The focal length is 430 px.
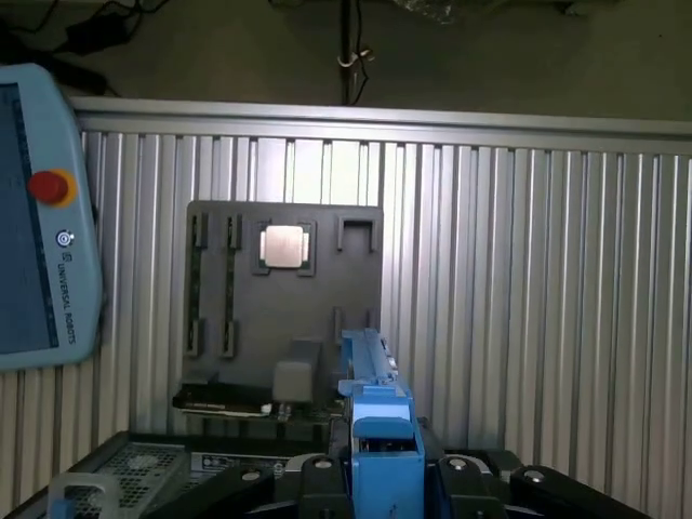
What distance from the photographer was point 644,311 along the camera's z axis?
1.503ft

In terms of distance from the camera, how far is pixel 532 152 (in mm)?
459

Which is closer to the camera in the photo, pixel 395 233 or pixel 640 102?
pixel 395 233

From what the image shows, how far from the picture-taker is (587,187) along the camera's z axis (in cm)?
45.9

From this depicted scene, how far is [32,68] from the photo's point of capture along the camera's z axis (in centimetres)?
41.0

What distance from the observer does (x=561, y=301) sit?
1.503ft

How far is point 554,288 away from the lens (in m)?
0.456

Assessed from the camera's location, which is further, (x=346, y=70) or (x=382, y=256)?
(x=346, y=70)

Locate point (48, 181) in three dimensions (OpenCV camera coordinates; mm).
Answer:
(-277, -78, 393)

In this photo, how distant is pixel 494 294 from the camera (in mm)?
455

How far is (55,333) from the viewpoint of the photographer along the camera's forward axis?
41.8 centimetres

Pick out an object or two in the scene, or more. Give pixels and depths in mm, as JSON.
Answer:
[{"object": "small silver chip", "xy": [285, 247], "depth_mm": 433}, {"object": "grey fixture plate", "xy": [249, 324], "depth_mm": 444}, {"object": "blue caddy", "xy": [376, 422], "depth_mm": 108}, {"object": "teach pendant", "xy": [32, 216], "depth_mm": 411}]

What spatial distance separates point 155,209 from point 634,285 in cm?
52.3

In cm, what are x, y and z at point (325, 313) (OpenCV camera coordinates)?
(-2.0, 5.1, 44.6)

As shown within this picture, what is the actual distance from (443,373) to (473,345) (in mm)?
43

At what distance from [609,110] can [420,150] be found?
1149mm

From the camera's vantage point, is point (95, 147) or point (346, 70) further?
point (346, 70)

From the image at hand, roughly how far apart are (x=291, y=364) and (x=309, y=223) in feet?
0.562
